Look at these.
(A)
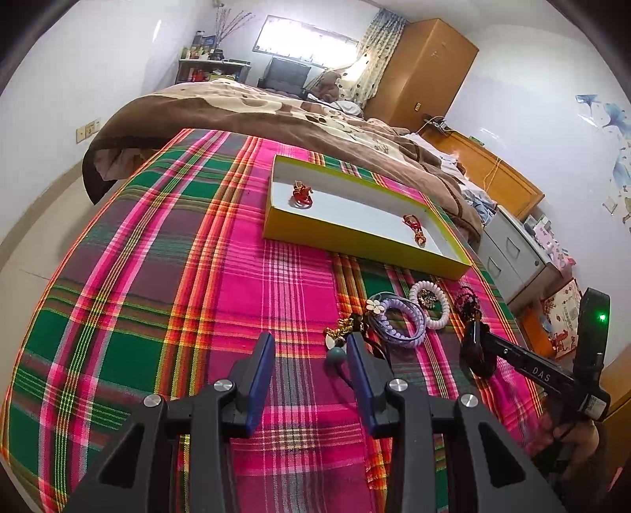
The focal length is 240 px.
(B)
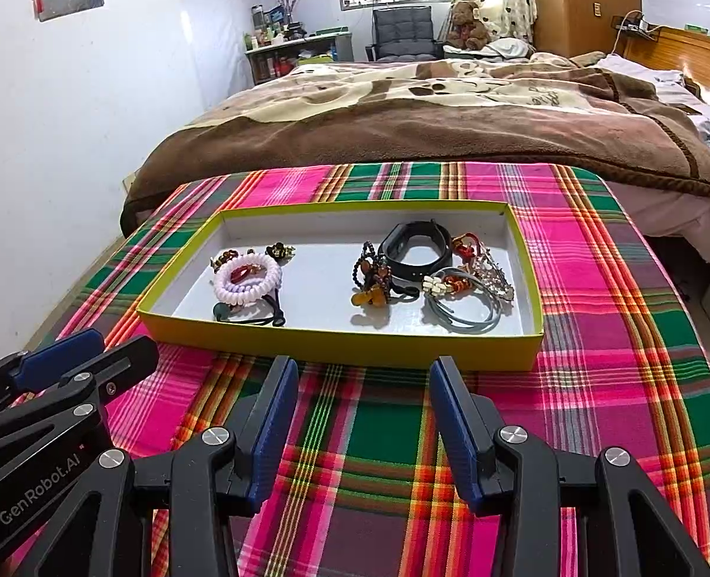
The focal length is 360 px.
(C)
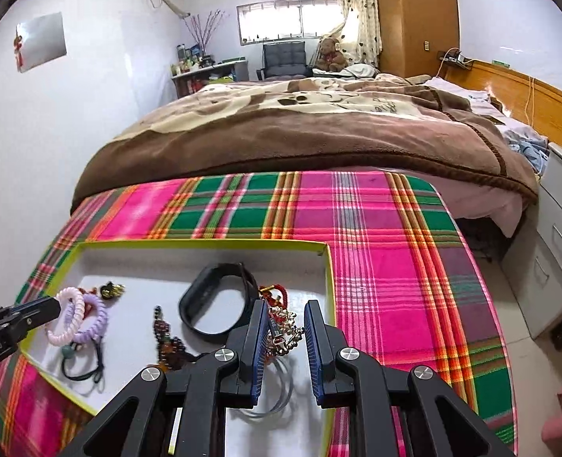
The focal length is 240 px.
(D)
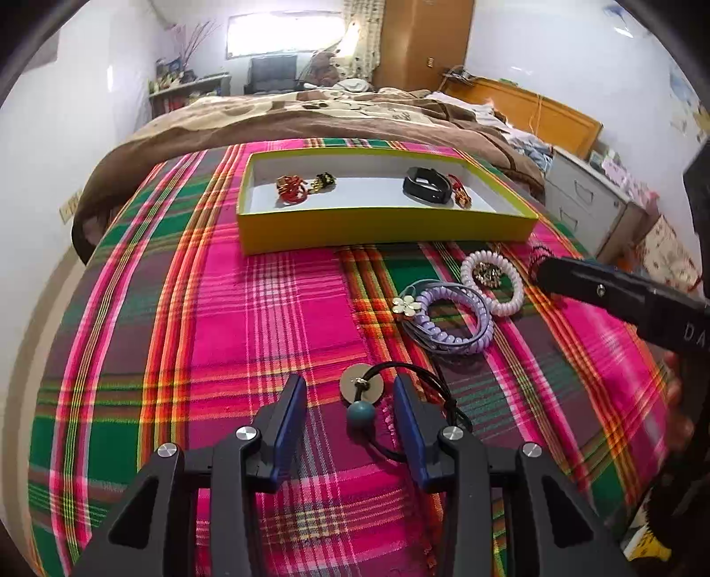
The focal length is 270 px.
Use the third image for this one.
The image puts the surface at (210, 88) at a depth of 1452 mm.
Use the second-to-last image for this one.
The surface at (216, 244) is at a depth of 189 mm.
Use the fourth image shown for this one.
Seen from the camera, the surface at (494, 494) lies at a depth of 95 mm.
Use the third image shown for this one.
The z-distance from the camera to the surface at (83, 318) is 170 mm.
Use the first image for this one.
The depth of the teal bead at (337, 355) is 153 mm.
